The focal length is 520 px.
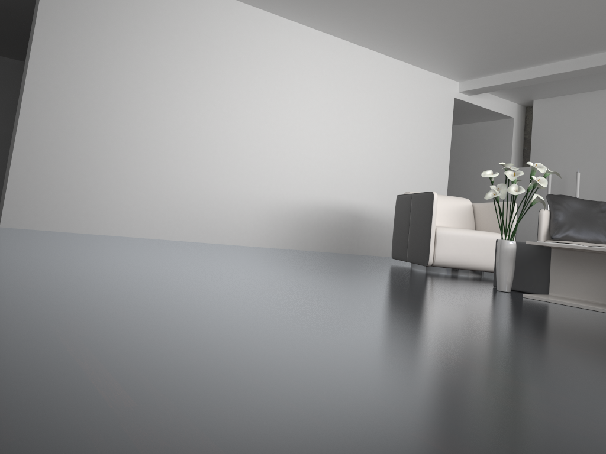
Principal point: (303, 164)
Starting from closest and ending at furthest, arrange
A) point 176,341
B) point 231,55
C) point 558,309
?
point 176,341, point 558,309, point 231,55

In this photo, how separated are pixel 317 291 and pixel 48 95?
129 inches

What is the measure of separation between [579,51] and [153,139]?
465cm

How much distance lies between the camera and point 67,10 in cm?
446

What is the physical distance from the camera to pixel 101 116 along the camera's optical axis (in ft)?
15.0

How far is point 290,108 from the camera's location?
5.71 m

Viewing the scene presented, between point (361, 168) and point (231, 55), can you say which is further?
point (361, 168)

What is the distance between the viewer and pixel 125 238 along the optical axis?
14.5ft

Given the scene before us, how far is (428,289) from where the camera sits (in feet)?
9.08

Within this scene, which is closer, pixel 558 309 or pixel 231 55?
pixel 558 309

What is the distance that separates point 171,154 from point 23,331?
4000 millimetres

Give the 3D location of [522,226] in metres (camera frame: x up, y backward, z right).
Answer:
(-0.90, -7.64, 3.22)

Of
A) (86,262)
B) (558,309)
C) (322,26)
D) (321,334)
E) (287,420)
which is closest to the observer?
(287,420)

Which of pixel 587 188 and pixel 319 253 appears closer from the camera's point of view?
pixel 319 253

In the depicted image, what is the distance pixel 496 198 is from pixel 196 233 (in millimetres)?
2965

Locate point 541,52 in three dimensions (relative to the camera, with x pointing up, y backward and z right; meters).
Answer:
(1.27, -5.92, 2.71)

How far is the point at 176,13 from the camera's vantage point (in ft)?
16.4

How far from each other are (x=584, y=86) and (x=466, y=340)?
21.6 ft

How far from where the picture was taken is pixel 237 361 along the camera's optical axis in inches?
38.3

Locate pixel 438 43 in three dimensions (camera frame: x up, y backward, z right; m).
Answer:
(1.39, -5.97, 1.56)

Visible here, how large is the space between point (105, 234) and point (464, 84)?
16.7ft

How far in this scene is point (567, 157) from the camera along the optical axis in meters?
7.25

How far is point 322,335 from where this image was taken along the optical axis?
1.29 meters
